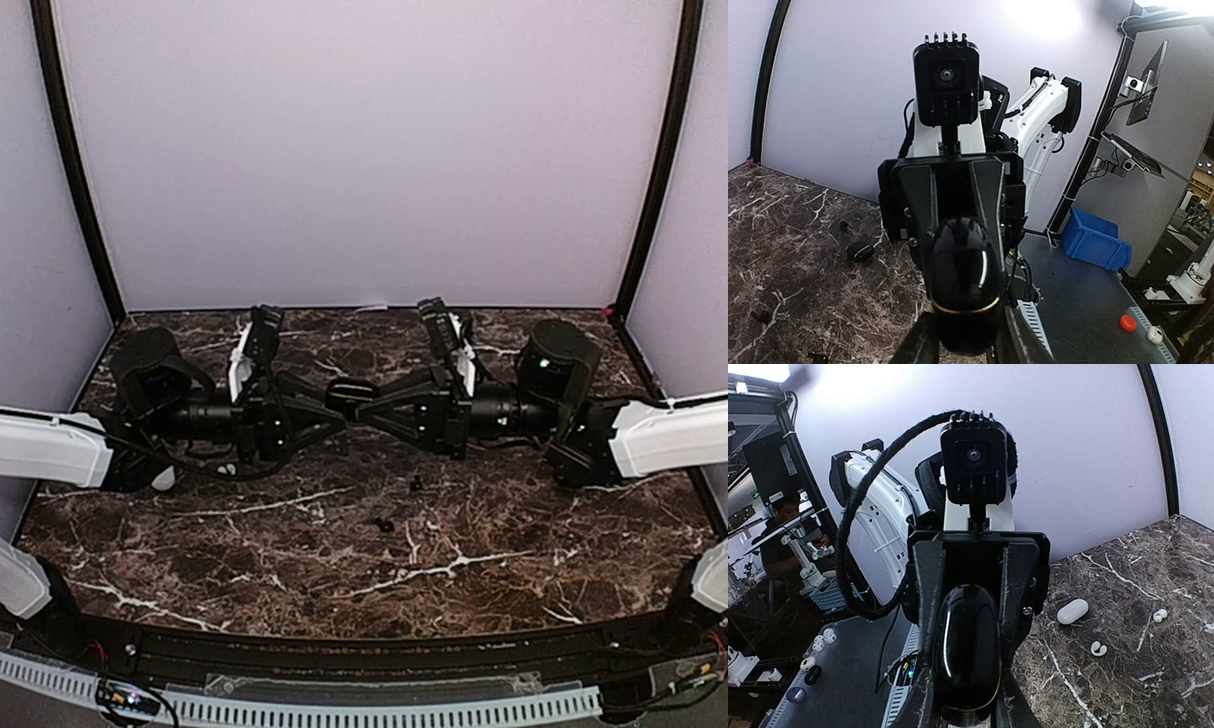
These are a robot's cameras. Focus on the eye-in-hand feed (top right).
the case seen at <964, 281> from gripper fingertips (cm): 3.5
